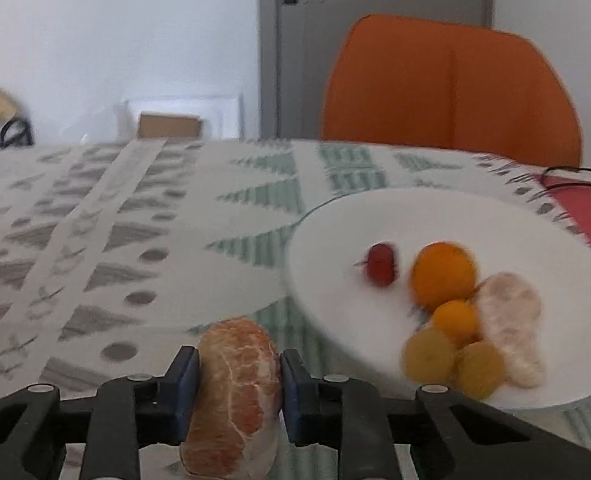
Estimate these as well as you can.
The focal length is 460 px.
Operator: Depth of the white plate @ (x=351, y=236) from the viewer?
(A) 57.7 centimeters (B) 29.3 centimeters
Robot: B
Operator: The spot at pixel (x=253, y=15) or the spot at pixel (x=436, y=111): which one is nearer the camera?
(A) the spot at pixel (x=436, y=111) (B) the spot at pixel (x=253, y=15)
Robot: A
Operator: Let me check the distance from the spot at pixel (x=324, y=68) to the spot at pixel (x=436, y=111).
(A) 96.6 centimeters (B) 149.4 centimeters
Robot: A
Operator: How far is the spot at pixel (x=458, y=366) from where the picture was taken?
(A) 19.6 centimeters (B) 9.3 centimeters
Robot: A
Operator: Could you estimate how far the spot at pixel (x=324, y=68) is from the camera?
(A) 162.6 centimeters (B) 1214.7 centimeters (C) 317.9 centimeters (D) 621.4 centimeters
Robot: A
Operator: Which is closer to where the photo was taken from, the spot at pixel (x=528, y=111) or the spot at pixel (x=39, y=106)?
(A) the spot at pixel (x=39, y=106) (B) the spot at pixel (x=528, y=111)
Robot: B
